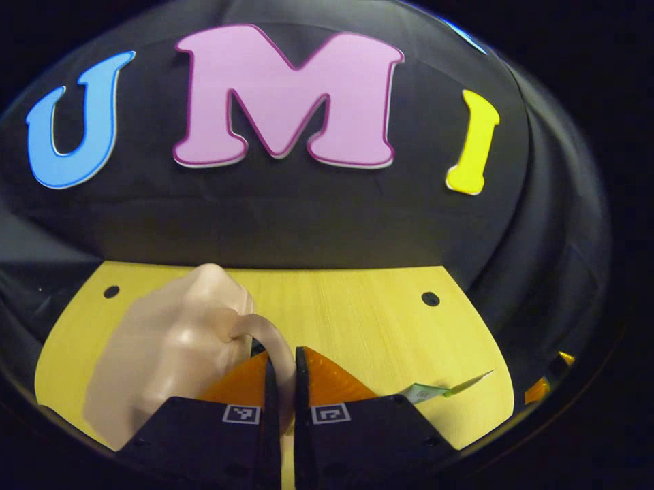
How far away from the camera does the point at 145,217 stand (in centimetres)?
33.1

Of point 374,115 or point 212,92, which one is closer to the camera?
point 212,92

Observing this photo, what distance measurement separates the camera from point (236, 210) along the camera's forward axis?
0.371 m

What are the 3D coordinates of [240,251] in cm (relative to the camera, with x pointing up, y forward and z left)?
(-1.6, 44.4, 18.5)

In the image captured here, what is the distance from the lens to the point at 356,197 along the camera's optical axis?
1.282ft

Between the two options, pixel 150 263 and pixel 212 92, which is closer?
pixel 212 92

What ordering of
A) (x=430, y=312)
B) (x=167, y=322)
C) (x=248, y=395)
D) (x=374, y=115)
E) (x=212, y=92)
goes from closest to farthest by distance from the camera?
(x=248, y=395) < (x=167, y=322) < (x=212, y=92) < (x=374, y=115) < (x=430, y=312)

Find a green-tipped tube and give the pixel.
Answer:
(440,390)

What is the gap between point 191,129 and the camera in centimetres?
24.3

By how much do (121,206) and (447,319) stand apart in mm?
820

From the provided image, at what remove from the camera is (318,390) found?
0.252ft

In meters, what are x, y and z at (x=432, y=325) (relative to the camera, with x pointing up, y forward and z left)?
(-0.214, 0.453, -0.264)

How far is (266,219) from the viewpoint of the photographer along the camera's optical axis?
1.305ft

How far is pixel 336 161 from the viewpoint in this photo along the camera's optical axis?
1.110 feet

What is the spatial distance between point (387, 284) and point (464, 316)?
258 millimetres

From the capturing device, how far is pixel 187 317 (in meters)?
0.127

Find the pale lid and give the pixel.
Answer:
(157, 354)

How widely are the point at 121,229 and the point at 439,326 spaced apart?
31.56 inches

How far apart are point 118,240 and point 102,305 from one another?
0.636ft
